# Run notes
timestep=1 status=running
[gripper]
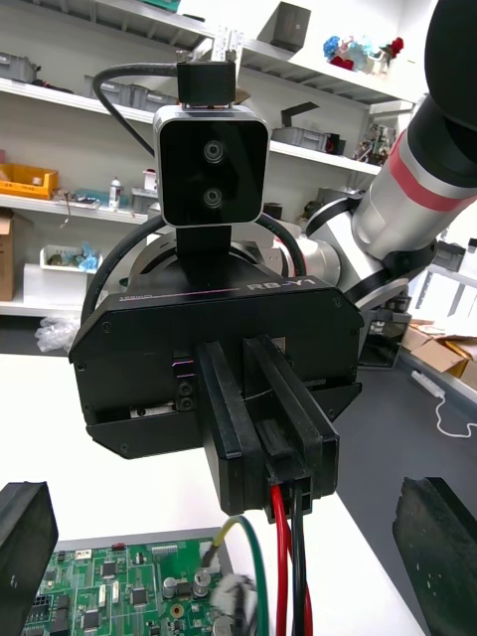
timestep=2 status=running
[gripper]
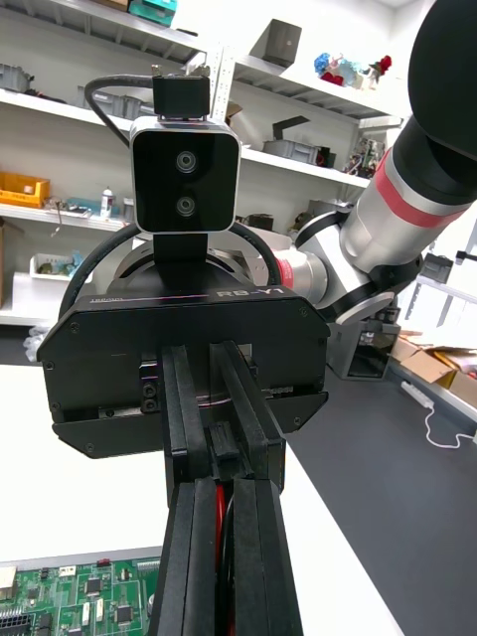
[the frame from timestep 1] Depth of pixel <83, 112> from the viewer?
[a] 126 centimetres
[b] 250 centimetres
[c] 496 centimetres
b
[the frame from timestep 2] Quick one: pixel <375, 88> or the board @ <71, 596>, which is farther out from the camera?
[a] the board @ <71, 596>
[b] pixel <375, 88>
b
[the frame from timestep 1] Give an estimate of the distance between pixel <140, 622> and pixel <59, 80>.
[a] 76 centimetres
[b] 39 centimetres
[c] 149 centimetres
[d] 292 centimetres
d
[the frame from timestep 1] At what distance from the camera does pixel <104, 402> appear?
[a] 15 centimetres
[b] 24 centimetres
a
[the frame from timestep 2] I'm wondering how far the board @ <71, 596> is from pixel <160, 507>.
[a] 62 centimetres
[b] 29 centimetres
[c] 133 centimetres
b
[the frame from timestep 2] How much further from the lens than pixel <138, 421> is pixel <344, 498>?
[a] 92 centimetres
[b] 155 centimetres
b
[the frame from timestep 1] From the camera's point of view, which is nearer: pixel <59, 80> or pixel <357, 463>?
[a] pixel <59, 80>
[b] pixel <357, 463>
b
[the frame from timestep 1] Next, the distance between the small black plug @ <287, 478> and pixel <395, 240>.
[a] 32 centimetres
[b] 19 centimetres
a
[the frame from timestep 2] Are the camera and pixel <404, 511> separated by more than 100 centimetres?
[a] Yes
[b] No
a
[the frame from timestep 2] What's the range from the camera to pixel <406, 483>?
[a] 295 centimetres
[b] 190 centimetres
b
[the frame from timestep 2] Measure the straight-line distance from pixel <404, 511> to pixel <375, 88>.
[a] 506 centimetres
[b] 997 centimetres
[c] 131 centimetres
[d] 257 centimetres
d
